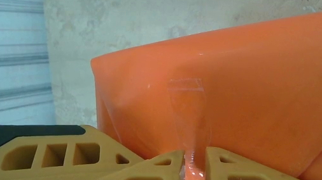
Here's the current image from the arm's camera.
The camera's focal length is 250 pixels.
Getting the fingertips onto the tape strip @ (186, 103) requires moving 0.2 inches to the left, 0.8 inches up and 0.3 inches forward.
